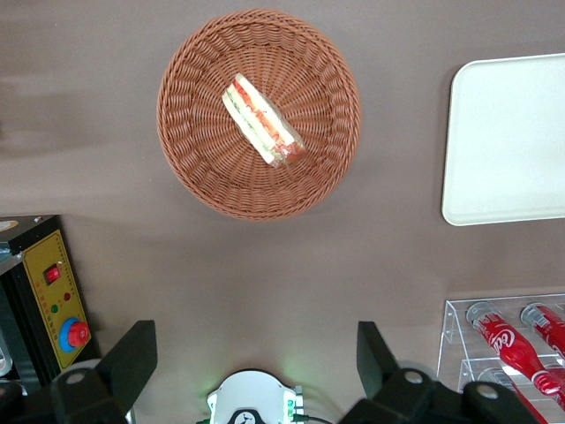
closest to end effector among the sandwich and the basket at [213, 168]: the sandwich
